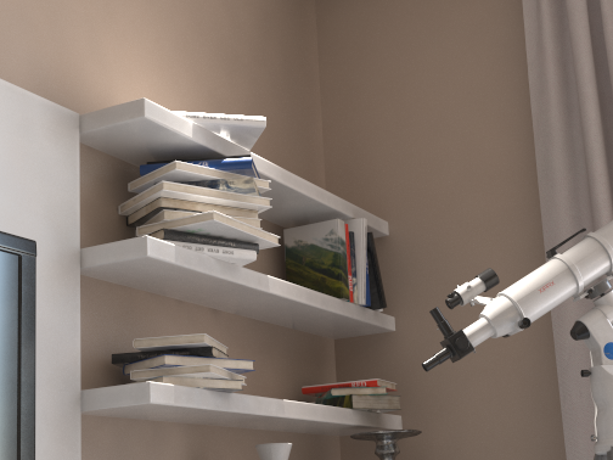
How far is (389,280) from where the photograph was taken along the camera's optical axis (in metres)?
3.57

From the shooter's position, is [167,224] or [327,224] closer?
[167,224]

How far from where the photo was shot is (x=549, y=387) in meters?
3.22

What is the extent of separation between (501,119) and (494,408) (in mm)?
936

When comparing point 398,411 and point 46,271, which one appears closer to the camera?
point 46,271

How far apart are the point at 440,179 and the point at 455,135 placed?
0.50 ft

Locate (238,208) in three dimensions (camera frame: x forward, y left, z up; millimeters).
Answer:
(2695, 168, 52)

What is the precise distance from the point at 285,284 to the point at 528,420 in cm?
91

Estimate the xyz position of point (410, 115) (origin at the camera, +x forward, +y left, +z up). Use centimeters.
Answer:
(366, -36, 39)

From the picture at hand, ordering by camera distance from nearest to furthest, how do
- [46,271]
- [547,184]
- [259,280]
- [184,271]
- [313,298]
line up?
[46,271] < [184,271] < [259,280] < [313,298] < [547,184]

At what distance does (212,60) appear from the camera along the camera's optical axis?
323 centimetres

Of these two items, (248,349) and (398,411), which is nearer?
(248,349)

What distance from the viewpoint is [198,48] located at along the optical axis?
318 cm

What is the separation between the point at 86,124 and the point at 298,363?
46.0 inches

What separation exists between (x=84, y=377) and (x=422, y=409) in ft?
4.29

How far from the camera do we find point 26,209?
2.34m

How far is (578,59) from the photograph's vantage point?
325cm

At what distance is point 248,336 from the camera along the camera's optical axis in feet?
10.3

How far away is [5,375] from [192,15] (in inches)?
58.8

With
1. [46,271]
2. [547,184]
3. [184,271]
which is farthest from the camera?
[547,184]

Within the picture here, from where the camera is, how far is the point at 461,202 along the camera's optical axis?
3.50 meters

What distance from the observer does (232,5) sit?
340 cm

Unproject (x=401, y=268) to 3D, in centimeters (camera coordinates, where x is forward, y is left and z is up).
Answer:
(355, -32, -13)
